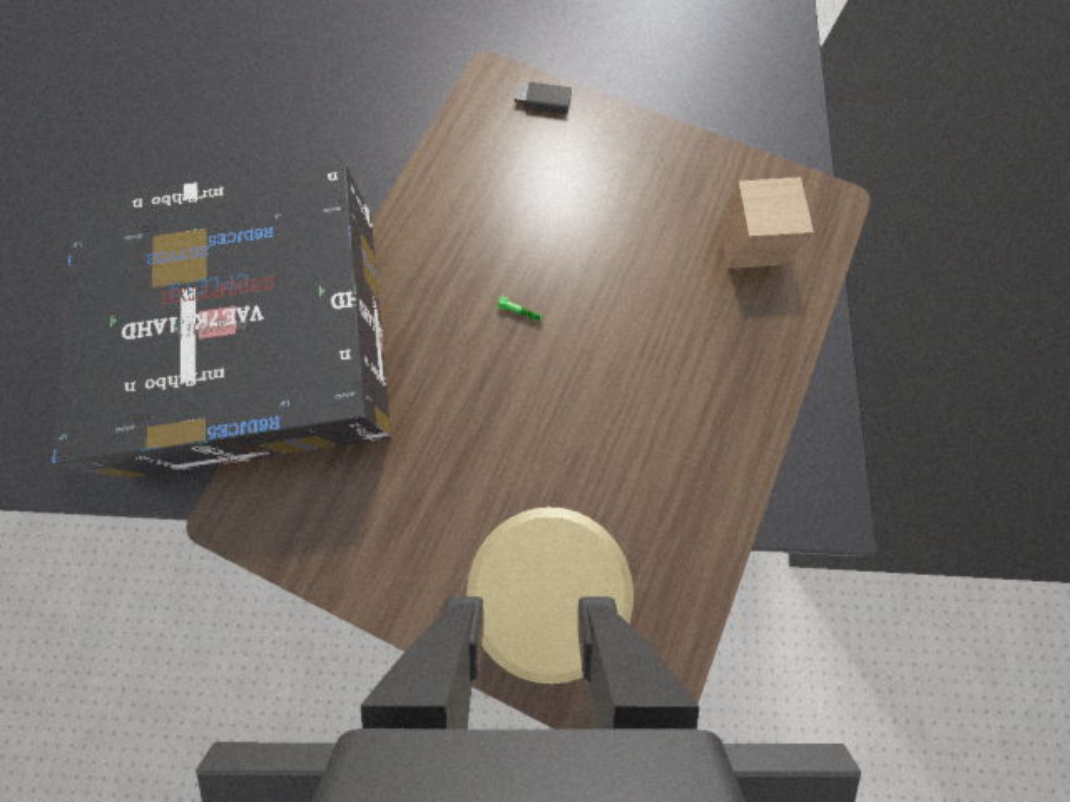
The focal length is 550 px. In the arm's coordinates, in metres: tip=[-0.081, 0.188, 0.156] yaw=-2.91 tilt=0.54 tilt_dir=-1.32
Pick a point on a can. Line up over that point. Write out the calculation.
Can: pixel (545, 590)
Spot straight below the gripper: (533, 593)
Error right in the picture ≈ 0.005 m
Error up in the picture ≈ 0.002 m
Picture right, in the arm's axes = (cos(yaw), sin(yaw)) = (cos(-2.91), sin(-2.91)) = (-0.973, -0.230)
Picture up, in the arm's axes = (-sin(yaw), cos(yaw)) = (0.230, -0.973)
Move = error right × picture right + error up × picture up = 0.005 × (-0.973, -0.230) + 0.002 × (0.230, -0.973) = (-0.004, -0.003) m
New position = tip + move = (-0.081, 0.188) + (-0.004, -0.003) = (-0.085, 0.185) m
Distance to move = √((-0.004)² + (-0.003)²) = 0.005 m
Lined up before the move (within 0.02 m)? 0.005 < 0.02, so yes
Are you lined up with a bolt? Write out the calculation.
Bolt: pixel (519, 309)
Spot straight below the gripper: (533, 593)
Error right in the picture ≈ -0.011 m
Error up in the picture ≈ 0.174 m
Picture right, in the arm's axes = (cos(yaw), sin(yaw)) = (cos(-2.91), sin(-2.91)) = (-0.973, -0.230)
Picture up, in the arm's axes = (-sin(yaw), cos(yaw)) = (0.230, -0.973)
Move = error right × picture right + error up × picture up = -0.011 × (-0.973, -0.230) + 0.174 × (0.230, -0.973) = (0.051, -0.167) m
New position = tip + move = (-0.081, 0.188) + (0.051, -0.167) = (-0.030, 0.021) m
Distance to move = √(0.051² + (-0.167)²) = 0.175 m
Lined up (within 0.02 m)? 0.175 ≥ 0.02, so no
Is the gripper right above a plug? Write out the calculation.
Plug: pixel (544, 97)
Spot straight below the gripper: (533, 593)
Error right in the picture ≈ 0.007 m
Error up in the picture ≈ 0.349 m
Picture right, in the arm's axes = (cos(yaw), sin(yaw)) = (cos(-2.91), sin(-2.91)) = (-0.973, -0.230)
Picture up, in the arm's axes = (-sin(yaw), cos(yaw)) = (0.230, -0.973)
Move = error right × picture right + error up × picture up = 0.007 × (-0.973, -0.230) + 0.349 × (0.230, -0.973) = (0.073, -0.341) m
New position = tip + move = (-0.081, 0.188) + (0.073, -0.341) = (-0.008, -0.153) m
Distance to move = √(0.073² + (-0.341)²) = 0.349 m
Lined up (within 0.02 m)? 0.349 ≥ 0.02, so no
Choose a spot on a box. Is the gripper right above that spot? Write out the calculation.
Box: pixel (219, 324)
Spot straight below the gripper: (533, 593)
Error right in the picture ≈ -0.180 m
Error up in the picture ≈ 0.141 m
Picture right, in the arm's axes = (cos(yaw), sin(yaw)) = (cos(-2.91), sin(-2.91)) = (-0.973, -0.230)
Picture up, in the arm's axes = (-sin(yaw), cos(yaw)) = (0.230, -0.973)
Move = error right × picture right + error up × picture up = -0.180 × (-0.973, -0.230) + 0.141 × (0.230, -0.973) = (0.208, -0.096) m
New position = tip + move = (-0.081, 0.188) + (0.208, -0.096) = (0.127, 0.092) m
Distance to move = √(0.208² + (-0.096)²) = 0.229 m
Lined up (within 0.02 m)? 0.229 ≥ 0.02, so no
